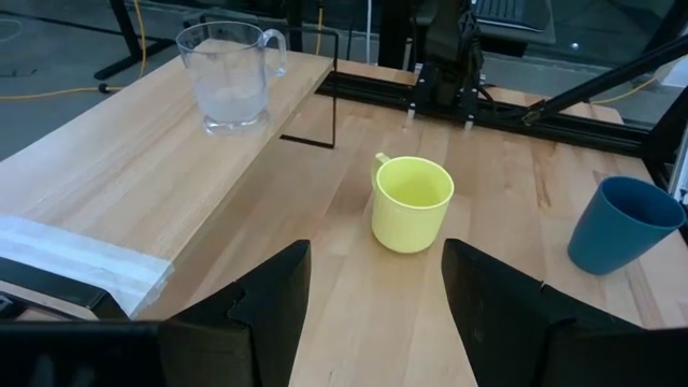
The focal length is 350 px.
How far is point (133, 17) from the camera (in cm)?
305.5
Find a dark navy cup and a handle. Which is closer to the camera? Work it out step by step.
Dark navy cup: at (625, 231), depth ~ 35.9 cm
Handle: at (281, 73), depth ~ 45.1 cm
Depths: 35.9 < 45.1
Closer to the camera: dark navy cup
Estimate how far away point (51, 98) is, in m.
2.282
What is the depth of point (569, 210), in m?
0.507
